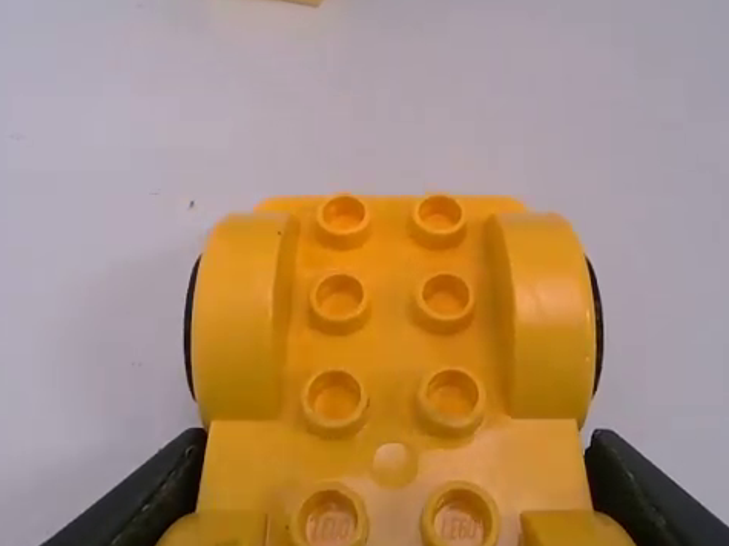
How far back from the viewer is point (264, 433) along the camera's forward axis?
0.264 ft

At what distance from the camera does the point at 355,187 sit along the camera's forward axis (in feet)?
0.422

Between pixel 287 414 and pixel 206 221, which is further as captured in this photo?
pixel 206 221

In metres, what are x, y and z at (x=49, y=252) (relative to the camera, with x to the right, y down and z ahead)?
(-0.063, -0.004, 0.123)

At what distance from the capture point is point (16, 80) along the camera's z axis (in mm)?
143

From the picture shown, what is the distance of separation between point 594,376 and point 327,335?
0.040 metres

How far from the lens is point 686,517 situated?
0.067 metres

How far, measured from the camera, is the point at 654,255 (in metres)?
0.121

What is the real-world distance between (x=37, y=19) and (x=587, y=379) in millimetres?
156

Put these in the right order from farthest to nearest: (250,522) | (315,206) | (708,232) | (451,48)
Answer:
(451,48) → (708,232) → (315,206) → (250,522)

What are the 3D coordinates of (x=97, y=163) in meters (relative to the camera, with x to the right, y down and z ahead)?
(-0.058, -0.024, 0.132)

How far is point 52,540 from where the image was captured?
67 millimetres

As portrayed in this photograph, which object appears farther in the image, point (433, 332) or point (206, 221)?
point (206, 221)

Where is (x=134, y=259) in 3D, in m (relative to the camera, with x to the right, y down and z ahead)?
(-0.046, -0.003, 0.122)

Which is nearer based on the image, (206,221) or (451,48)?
(206,221)

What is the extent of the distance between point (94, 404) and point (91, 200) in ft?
0.145

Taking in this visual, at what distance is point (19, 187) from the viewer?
13.0 cm

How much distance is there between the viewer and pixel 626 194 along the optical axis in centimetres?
12.7

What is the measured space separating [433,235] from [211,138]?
0.217ft

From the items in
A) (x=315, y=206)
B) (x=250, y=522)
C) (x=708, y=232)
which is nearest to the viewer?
(x=250, y=522)

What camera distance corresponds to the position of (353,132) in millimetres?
135

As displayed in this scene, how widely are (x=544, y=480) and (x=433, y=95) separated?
0.094 m

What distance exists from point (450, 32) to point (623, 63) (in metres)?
0.044
